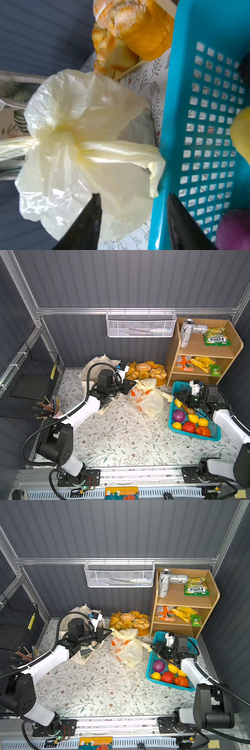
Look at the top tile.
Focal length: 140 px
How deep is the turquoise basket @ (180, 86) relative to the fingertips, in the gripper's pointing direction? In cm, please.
roughly 4.8 centimetres

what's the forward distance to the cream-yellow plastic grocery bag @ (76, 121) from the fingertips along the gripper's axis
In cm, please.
roughly 8.8 centimetres

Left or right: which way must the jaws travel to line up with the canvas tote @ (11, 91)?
left

